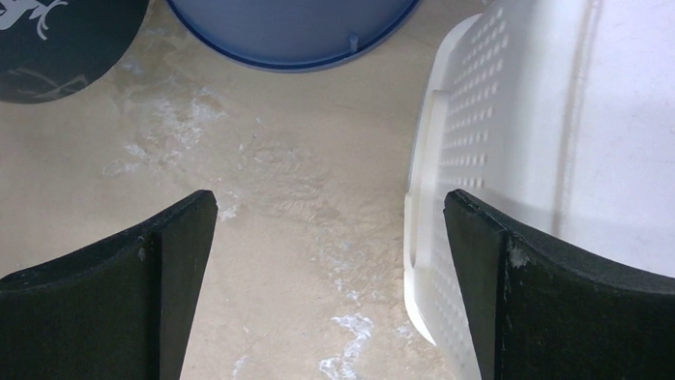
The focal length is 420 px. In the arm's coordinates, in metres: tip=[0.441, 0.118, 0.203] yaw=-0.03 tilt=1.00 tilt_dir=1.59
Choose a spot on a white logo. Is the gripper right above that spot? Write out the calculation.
White logo: at (16, 3)
Going straight down, the gripper lands at: (349, 197)
Gap right in the picture ≈ -0.193 m
Gap up in the picture ≈ 0.114 m
Picture right, in the arm's axes = (cos(yaw), sin(yaw)) = (cos(-0.03), sin(-0.03)) = (1.000, -0.030)
Picture up, in the arm's axes = (-sin(yaw), cos(yaw)) = (0.030, 1.000)
Move = gap right × picture right + gap up × picture up = -0.193 × (1.000, -0.030) + 0.114 × (0.030, 1.000) = (-0.190, 0.120) m
New position = tip + move = (0.441, 0.118) + (-0.190, 0.120) = (0.251, 0.238) m
Length of the move = √((-0.190)² + 0.120²) = 0.225 m
Lined up (within 0.02 m)? 0.225 ≥ 0.02, so no
